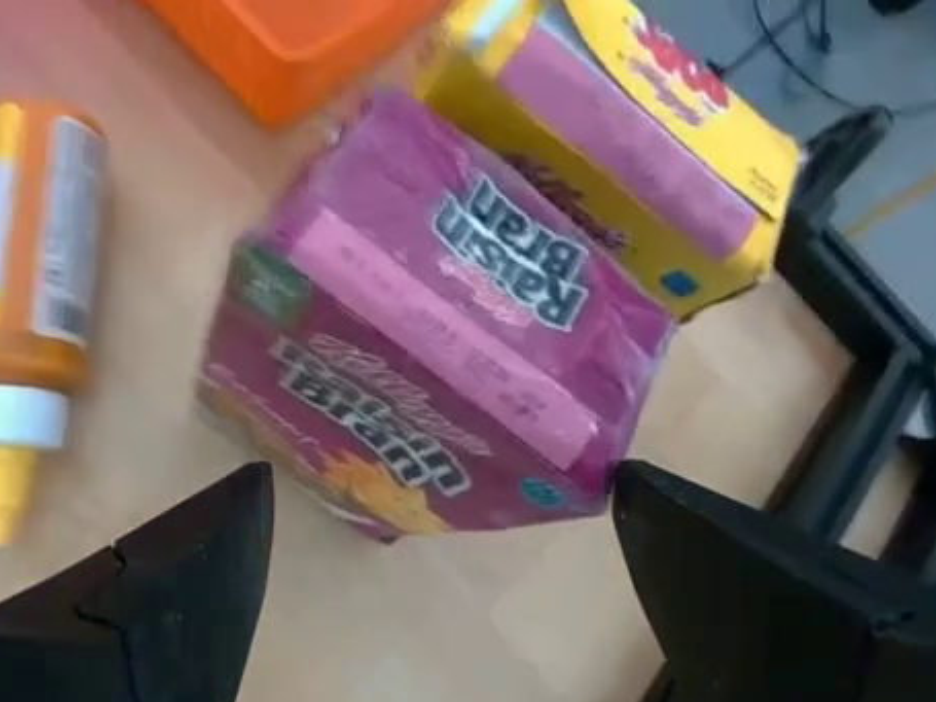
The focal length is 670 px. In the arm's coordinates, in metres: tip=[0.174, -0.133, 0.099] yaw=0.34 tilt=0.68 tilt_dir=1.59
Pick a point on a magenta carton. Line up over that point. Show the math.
Magenta carton: pixel (437, 340)
Where the gripper would land: (326, 522)
Gap right in the picture ≈ -0.006 m (measured in the arm's xy plane; from this camera angle, the point appears right of the landing spot)
Gap up in the picture ≈ 0.020 m
Picture right, in the arm's axes = (cos(yaw), sin(yaw)) = (cos(0.34), sin(0.34)) = (0.943, 0.333)
Picture up, in the arm's axes = (-sin(yaw), cos(yaw)) = (-0.333, 0.943)
Move = gap right × picture right + gap up × picture up = -0.006 × (0.943, 0.333) + 0.020 × (-0.333, 0.943) = (-0.012, 0.017) m
Target = tip + move = (0.174, -0.133) + (-0.012, 0.017) = (0.162, -0.116) m
Length of the move = √((-0.012)² + 0.017²) = 0.021 m
Lined up before the move (within 0.02 m)? 0.021 ≥ 0.02, so no
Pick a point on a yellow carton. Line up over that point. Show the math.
Yellow carton: pixel (642, 103)
Where the gripper would land: (326, 522)
Gap right in the picture ≈ 0.032 m
Gap up in the picture ≈ 0.066 m
Picture right, in the arm's axes = (cos(yaw), sin(yaw)) = (cos(0.34), sin(0.34)) = (0.943, 0.333)
Picture up, in the arm's axes = (-sin(yaw), cos(yaw)) = (-0.333, 0.943)
Move = gap right × picture right + gap up × picture up = 0.032 × (0.943, 0.333) + 0.066 × (-0.333, 0.943) = (0.008, 0.073) m
Target = tip + move = (0.174, -0.133) + (0.008, 0.073) = (0.182, -0.060) m
Length of the move = √(0.008² + 0.073²) = 0.073 m
Lined up before the move (within 0.02 m)? 0.073 ≥ 0.02, so no
